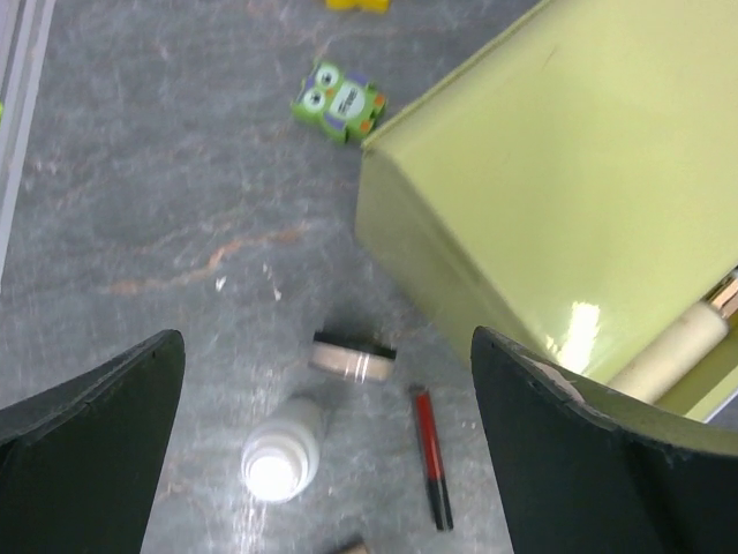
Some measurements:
Operator: With fake shallow focus locked on the nearest part of the scene, which of the white bottle at (281, 450) or the red-black pencil at (420, 392) would look softer?
[A] the red-black pencil [B] the white bottle
Robot: [A]
Operator: Which way would you flick the white bottle at (281, 450), left or right from the camera's view, to shrink its gap to the red-black pencil at (420, 392)?
[A] right [B] left
Robot: [A]
Operator: Which has fewer pixel columns between it and the image's left edge: the white bottle at (281, 450) or the red-black pencil at (420, 392)?
[A] the red-black pencil [B] the white bottle
Robot: [B]
Operator: Relative to the white bottle at (281, 450), does the red-black pencil at (420, 392) belong to the background or the foreground of the shot?
[A] the background [B] the foreground
Robot: [A]
